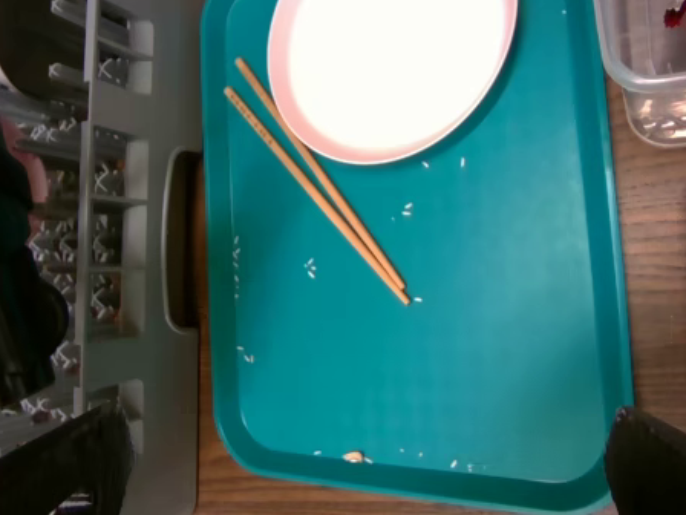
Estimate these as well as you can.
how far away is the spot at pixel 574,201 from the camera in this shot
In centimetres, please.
Roughly 29 centimetres.
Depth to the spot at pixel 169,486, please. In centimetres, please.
Roughly 41 centimetres.
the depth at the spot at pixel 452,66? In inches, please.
Roughly 13 inches.
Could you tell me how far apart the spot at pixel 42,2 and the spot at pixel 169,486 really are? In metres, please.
Roughly 0.39 metres.
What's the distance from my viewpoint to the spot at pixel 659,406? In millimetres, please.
Roughly 266 millimetres.
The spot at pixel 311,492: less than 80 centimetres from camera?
Yes.
